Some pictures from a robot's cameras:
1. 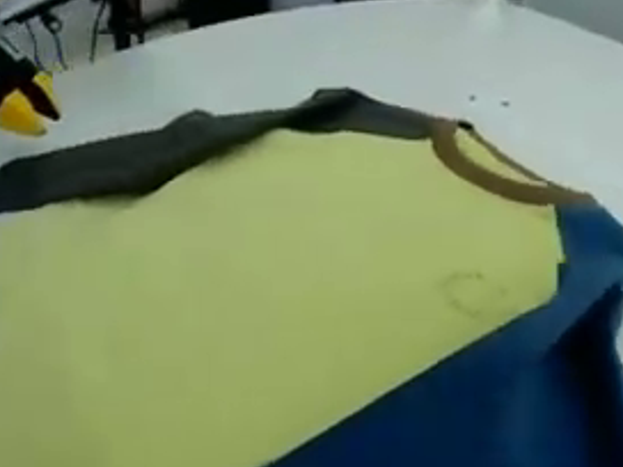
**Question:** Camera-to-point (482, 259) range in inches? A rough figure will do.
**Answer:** 10 in.

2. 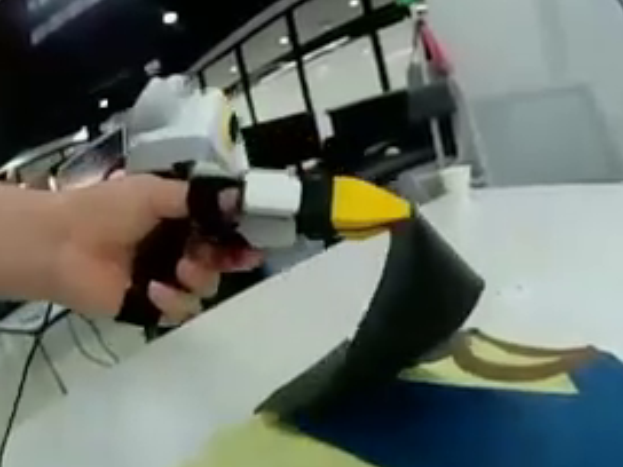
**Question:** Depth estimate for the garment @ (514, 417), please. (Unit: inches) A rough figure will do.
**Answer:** I'd say 12 in.

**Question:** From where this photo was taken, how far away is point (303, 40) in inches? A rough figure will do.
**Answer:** The camera is 179 in from point (303, 40).

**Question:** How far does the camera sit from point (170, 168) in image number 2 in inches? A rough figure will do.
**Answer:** About 12 in from the camera.

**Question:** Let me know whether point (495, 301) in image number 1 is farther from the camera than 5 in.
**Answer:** yep

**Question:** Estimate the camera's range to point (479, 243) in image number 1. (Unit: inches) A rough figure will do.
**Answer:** It's 11 in away.

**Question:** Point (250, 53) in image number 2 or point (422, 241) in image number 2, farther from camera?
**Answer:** My answer is point (250, 53) in image number 2.

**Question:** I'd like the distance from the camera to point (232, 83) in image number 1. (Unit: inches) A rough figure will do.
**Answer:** Maybe 20 in.

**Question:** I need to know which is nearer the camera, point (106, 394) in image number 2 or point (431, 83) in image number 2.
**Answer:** Closer: point (106, 394) in image number 2

